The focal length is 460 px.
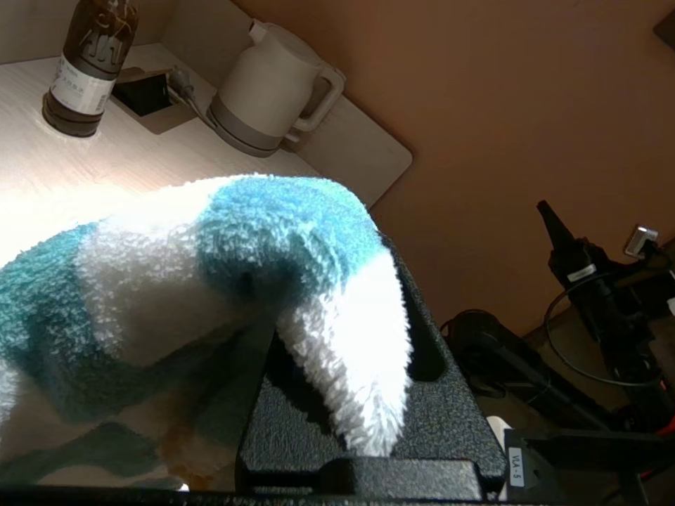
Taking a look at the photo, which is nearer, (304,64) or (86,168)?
(86,168)

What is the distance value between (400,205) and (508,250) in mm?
225

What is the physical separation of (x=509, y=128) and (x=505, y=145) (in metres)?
0.028

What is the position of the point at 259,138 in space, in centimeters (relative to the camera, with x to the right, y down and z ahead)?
(-13.3, -19.4, 77.0)

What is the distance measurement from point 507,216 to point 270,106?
19.03 inches

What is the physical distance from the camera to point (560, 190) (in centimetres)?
84.0

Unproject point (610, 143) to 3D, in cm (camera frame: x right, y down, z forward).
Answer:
(45.1, -18.3, 79.0)

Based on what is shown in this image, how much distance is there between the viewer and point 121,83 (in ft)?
2.099

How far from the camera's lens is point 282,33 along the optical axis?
72.4 cm

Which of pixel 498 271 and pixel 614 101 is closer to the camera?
pixel 614 101

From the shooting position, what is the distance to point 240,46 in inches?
32.46

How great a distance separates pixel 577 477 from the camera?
1.455 feet

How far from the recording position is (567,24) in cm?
72.8

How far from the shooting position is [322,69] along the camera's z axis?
76.2cm

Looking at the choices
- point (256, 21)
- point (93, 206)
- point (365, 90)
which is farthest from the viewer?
point (365, 90)

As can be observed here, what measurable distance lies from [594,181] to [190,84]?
0.716 meters

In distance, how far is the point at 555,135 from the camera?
2.628 feet

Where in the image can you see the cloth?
[170, 282]
